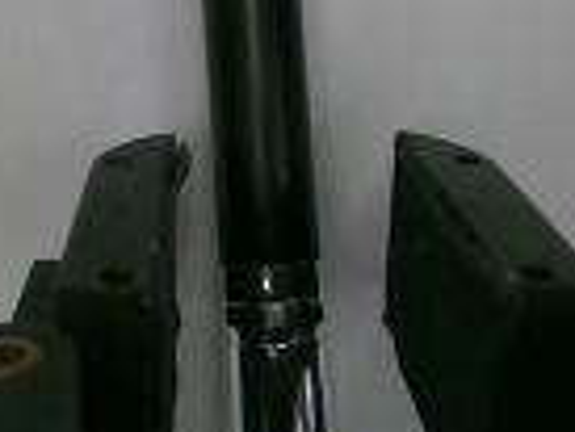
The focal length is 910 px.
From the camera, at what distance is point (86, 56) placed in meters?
0.113

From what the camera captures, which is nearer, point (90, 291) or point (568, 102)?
point (90, 291)

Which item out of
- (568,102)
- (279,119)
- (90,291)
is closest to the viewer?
(90,291)

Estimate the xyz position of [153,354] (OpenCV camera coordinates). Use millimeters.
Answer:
(-11, 11, 72)

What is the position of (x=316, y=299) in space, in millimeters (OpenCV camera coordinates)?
(3, 8, 94)

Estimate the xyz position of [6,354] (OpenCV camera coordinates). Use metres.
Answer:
(-0.021, 0.010, 0.068)

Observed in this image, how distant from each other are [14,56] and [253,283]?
0.149 ft

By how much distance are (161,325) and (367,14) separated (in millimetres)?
58

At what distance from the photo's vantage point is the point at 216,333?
0.327 feet

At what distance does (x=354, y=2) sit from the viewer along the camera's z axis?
11.6 cm

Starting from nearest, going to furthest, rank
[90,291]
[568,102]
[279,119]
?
[90,291] < [279,119] < [568,102]

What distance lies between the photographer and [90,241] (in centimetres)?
7.5

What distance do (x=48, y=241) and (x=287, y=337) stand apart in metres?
0.038

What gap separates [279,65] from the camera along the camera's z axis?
95 millimetres

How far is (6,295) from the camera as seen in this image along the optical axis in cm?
11.3

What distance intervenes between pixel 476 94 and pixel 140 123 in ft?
0.141

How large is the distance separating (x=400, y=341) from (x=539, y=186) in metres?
0.036

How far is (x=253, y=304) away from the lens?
0.093 meters

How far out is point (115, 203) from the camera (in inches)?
3.20

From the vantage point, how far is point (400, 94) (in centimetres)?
11.8

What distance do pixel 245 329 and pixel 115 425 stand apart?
0.075 ft

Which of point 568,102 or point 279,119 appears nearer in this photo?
point 279,119
